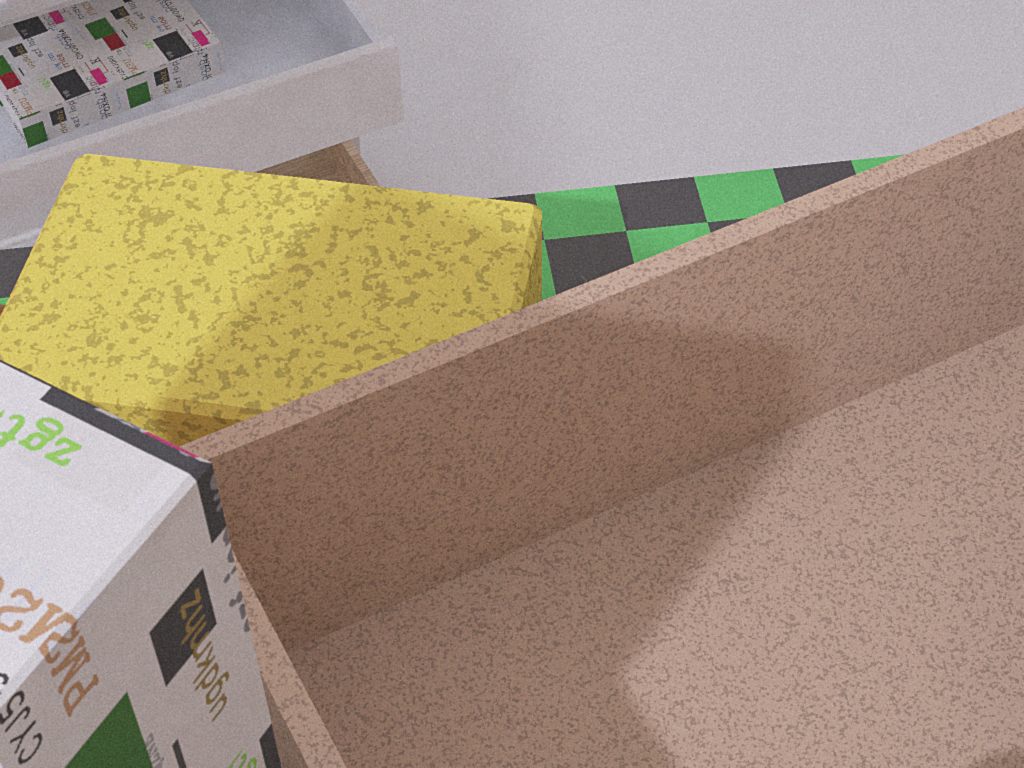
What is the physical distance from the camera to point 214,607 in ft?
0.695

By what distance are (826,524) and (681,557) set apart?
1.34 inches

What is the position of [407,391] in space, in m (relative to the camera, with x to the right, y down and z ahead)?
(-0.020, 0.001, 0.340)

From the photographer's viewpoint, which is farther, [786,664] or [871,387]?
[871,387]

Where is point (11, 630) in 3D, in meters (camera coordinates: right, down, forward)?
(-0.051, 0.025, 0.183)

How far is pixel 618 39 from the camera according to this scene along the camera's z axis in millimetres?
1821

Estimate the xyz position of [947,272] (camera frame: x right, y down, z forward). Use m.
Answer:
(0.098, -0.025, 0.405)

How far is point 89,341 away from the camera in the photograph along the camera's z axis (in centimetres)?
39.3

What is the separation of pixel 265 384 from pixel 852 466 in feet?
0.443

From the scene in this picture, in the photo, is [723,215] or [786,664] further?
[723,215]

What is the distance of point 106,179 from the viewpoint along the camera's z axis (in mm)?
426

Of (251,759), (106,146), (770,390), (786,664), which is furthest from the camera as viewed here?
(106,146)

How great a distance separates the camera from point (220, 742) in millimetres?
229

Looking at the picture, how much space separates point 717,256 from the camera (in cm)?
35.8

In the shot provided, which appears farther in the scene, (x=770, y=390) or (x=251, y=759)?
(x=770, y=390)

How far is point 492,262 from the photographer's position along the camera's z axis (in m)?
0.407

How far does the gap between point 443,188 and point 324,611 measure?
132.7 centimetres

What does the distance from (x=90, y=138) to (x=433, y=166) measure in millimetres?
451

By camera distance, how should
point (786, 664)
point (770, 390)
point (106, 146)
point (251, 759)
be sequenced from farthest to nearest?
1. point (106, 146)
2. point (770, 390)
3. point (786, 664)
4. point (251, 759)

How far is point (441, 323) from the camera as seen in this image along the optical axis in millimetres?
396

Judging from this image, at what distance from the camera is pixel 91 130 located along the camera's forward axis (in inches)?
56.72

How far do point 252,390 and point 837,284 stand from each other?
0.418 feet

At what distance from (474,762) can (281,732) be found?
0.073 meters
